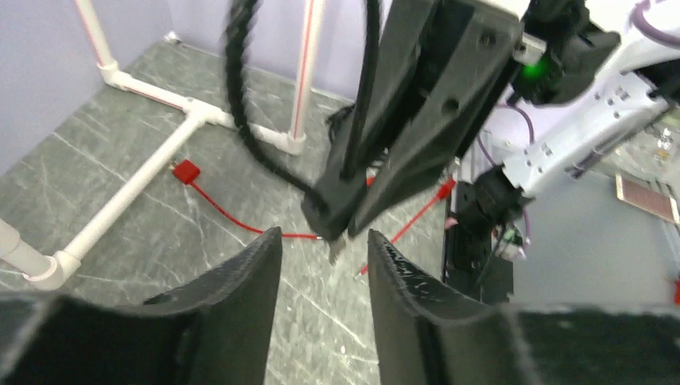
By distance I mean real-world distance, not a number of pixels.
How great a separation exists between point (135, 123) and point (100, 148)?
7.7 cm

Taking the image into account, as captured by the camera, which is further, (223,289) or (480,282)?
(480,282)

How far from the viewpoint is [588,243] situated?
697 millimetres

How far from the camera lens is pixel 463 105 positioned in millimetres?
163

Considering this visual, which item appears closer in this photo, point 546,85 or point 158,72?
point 546,85

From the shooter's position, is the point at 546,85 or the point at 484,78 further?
the point at 546,85

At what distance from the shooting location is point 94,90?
0.65 m

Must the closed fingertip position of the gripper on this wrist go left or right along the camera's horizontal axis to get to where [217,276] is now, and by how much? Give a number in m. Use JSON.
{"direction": "left", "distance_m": 0.026}

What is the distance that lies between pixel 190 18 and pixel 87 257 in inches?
22.78

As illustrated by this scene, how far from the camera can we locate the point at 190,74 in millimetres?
737

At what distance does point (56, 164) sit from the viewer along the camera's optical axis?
0.55m

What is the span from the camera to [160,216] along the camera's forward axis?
0.54 metres

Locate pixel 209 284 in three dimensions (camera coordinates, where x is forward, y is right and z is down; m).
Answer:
(0.086, -0.032, 0.022)

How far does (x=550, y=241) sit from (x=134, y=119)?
832 mm

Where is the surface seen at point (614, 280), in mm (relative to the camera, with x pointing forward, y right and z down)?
(657, 529, 164)

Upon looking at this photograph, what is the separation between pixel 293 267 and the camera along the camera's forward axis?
21.21 inches

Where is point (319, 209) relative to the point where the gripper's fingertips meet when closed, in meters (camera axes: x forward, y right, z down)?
(0.013, -0.003, -0.010)

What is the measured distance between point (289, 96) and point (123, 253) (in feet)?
1.48

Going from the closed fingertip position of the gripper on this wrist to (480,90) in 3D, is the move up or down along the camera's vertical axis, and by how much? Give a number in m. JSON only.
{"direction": "up", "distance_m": 0.066}

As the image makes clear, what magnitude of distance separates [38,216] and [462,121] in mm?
604

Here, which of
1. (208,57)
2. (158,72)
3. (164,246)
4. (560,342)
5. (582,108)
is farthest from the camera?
(208,57)

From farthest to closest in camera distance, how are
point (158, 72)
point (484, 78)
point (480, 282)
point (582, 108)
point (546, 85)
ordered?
point (158, 72), point (480, 282), point (582, 108), point (546, 85), point (484, 78)

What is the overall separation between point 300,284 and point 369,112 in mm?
399

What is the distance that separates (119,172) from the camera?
57.0cm

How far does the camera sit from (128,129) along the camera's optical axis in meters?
0.62

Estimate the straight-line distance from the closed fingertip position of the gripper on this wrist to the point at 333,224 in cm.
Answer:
1.5

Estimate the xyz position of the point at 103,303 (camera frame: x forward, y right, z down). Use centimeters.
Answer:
(45.3, -31.3, 14.4)
